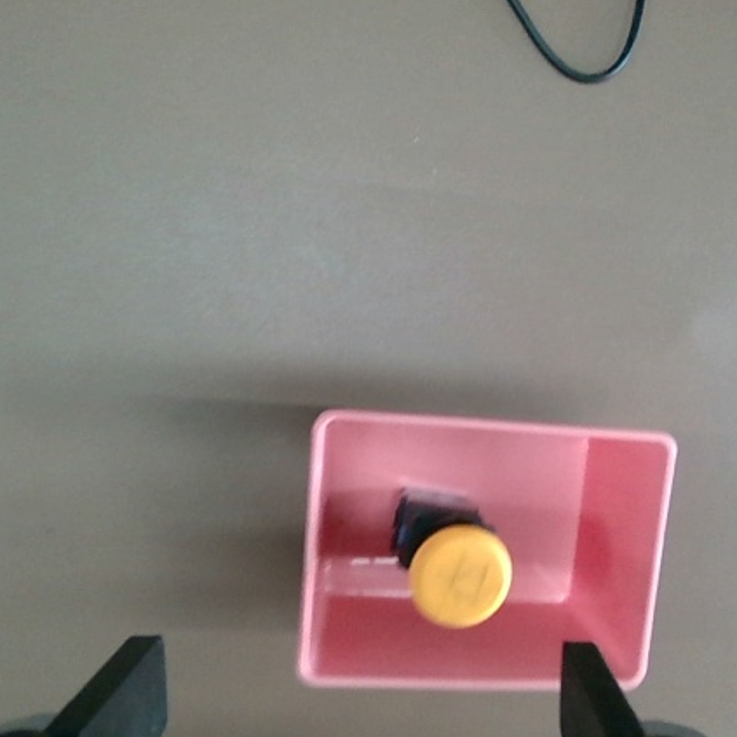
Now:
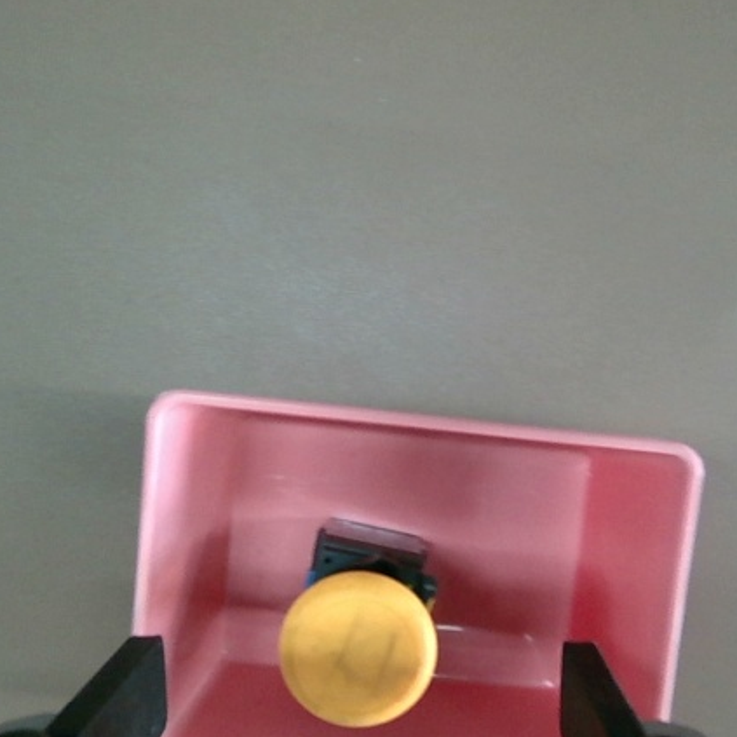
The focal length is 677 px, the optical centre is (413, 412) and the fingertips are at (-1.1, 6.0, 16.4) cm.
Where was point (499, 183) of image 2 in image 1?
[520, 235]
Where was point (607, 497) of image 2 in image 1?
[604, 468]
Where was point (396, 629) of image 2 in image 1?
[487, 563]
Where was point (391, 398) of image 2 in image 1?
[446, 397]
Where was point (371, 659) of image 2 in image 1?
[472, 583]
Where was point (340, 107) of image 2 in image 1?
[402, 176]
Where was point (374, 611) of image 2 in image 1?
[473, 551]
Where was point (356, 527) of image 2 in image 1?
[423, 492]
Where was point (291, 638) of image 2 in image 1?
[420, 571]
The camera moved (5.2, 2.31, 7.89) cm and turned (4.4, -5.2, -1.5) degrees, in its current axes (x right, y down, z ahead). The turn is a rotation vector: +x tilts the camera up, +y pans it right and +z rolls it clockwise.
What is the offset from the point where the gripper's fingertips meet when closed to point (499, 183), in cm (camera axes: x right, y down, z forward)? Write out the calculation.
In image 1: (520, 235)
Lens distortion: small
Corrected for the turn = (520, 235) rotated by (-4.4, 5.2, 1.5) degrees = (586, 290)
Parallax in y = 290 − 183 = 107 px
Pixels from centre = 290 − 412 = -122 px
Depth = (focal length × move down − pixels from centre × move ahead) ÷ parallax = (677 × 2.31 − (-122) × 7.89) ÷ 107 = (1563.87 − (-962.58)) ÷ 107 = 2526.45 ÷ 107 = 23.6 cm
Right of the camera = (x − centre x) × depth ÷ focal length = (499 − 413) × 23.6 ÷ 677 = 3.0 cm
Down from the camera = (y − centre y) × depth ÷ focal length = (183 − 412) × 23.6 ÷ 677 = -8.0 cm
From the fingertips = (right, down, depth) − fingertips = (3.0, -8.0, 23.6) − (-1.1, 6.0, 16.4) = (4.1, -14.0, 7.2) cm
Between the fingers? no
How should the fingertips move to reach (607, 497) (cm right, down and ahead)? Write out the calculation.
In image 1: (604, 468)
Lens distortion: small
Corrected for the turn = (604, 468) rotated by (-4.4, 5.2, 1.5) degrees = (672, 529)
Parallax in x = 672 − 607 = 65 px
Pixels from centre = 672 − 413 = 259 px
Depth = (focal length × move right − pixels from centre × move ahead) ÷ parallax = (677 × 5.2 − 259 × 7.89) ÷ 65 = (3520.4 − 2043.51) ÷ 65 = 1476.89 ÷ 65 = 22.7 cm
Right of the camera = (x − centre x) × depth ÷ focal length = (607 − 413) × 22.7 ÷ 677 = 6.5 cm
Down from the camera = (y − centre y) × depth ÷ focal length = (497 − 412) × 22.7 ÷ 677 = 2.9 cm
From the fingertips = (right, down, depth) − fingertips = (6.5, 2.9, 22.7) − (-1.1, 6.0, 16.4) = (7.6, -3.1, 6.3) cm
Between the fingers? no
